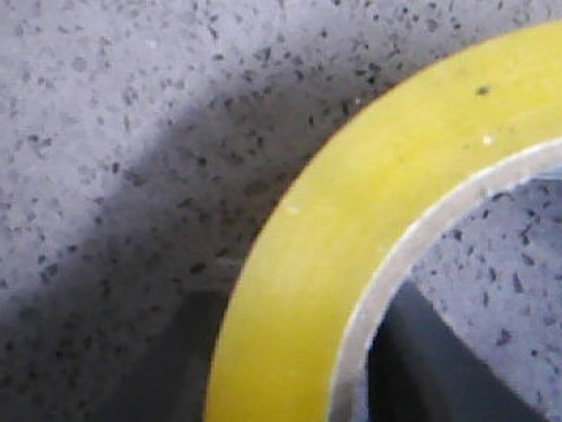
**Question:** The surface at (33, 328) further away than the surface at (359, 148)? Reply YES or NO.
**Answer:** YES

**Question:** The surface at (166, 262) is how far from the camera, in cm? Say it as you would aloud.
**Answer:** Sixteen centimetres

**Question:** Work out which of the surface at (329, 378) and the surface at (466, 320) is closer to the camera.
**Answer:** The surface at (329, 378)

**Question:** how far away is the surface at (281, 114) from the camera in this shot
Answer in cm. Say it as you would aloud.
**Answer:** Sixteen centimetres

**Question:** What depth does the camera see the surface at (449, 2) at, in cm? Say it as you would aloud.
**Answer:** Fifteen centimetres

